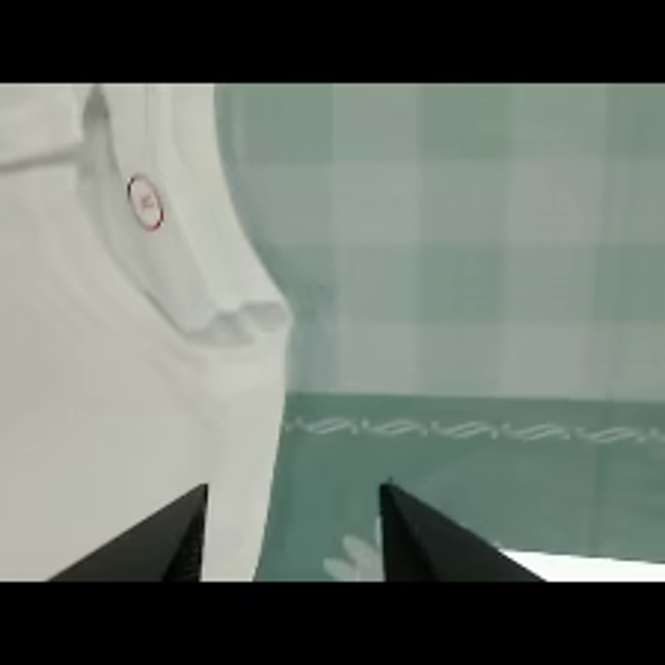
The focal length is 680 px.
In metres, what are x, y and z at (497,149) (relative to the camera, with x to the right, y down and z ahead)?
(0.099, -0.104, 0.324)

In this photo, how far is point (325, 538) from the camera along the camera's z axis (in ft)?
1.35

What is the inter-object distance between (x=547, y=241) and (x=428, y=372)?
0.292 feet

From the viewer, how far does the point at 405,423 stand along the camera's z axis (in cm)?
38.1

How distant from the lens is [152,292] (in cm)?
36.9

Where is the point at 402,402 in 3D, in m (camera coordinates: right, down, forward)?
(0.063, 0.018, 0.376)

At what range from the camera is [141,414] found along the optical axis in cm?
39.7

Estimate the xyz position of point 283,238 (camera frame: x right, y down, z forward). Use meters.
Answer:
(-0.003, -0.067, 0.350)

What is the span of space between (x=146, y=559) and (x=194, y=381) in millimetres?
249

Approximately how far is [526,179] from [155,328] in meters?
0.21

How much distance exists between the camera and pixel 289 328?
0.37 m

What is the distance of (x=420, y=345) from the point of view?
1.193 ft

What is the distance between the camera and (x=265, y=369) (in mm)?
379

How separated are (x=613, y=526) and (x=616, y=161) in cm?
20.1

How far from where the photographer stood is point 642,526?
15.13 inches

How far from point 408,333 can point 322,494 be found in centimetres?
11.1

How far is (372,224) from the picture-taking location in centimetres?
34.3

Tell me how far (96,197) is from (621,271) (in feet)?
0.88
